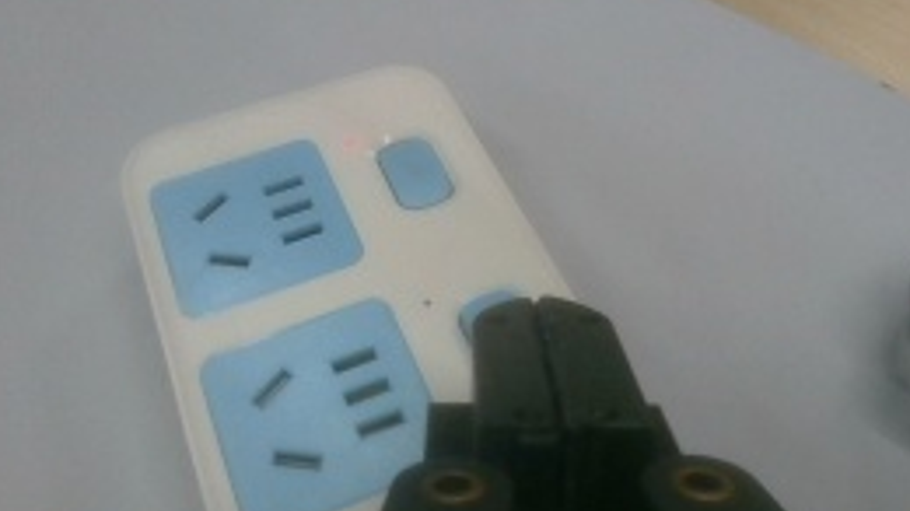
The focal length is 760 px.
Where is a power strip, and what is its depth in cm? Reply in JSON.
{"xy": [330, 232], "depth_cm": 14.4}
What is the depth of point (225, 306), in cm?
13.5
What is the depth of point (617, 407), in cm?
8.2
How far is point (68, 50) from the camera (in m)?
0.214
